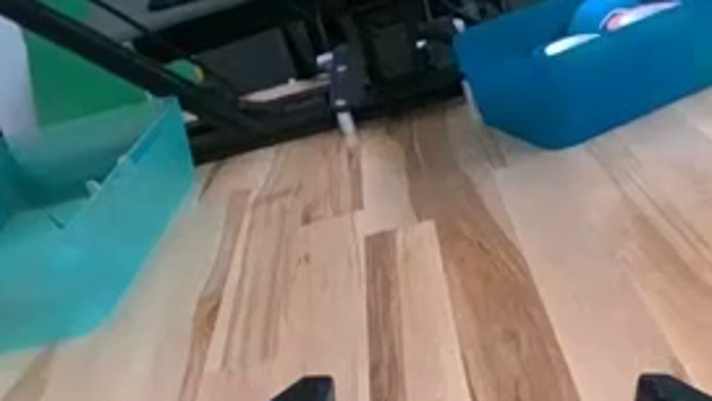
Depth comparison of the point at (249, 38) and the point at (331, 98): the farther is the point at (249, 38).
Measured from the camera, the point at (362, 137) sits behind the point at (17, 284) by 20.1 cm.
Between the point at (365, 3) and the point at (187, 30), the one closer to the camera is the point at (365, 3).
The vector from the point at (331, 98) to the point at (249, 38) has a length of 47.5 cm.
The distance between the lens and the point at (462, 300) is 43.2 cm.
